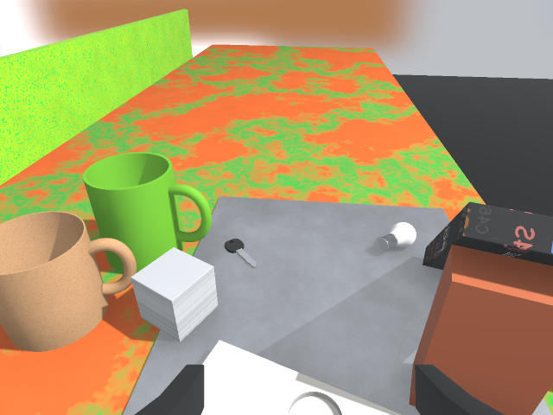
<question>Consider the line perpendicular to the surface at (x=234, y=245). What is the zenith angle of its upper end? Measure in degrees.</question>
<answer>approx. 1°</answer>
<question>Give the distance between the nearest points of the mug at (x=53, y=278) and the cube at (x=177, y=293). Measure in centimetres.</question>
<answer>approx. 1.4cm</answer>
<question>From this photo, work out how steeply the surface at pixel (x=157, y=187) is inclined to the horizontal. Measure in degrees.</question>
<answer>approx. 90°</answer>
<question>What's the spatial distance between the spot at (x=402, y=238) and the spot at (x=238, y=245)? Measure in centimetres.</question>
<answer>approx. 16.7cm</answer>
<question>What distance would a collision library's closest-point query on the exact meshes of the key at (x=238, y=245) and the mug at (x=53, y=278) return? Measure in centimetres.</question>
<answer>approx. 9.7cm</answer>
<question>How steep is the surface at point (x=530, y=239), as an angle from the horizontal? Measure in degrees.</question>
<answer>approx. 47°</answer>
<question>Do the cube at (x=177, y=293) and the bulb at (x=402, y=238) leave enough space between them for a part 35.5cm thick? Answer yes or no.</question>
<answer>no</answer>
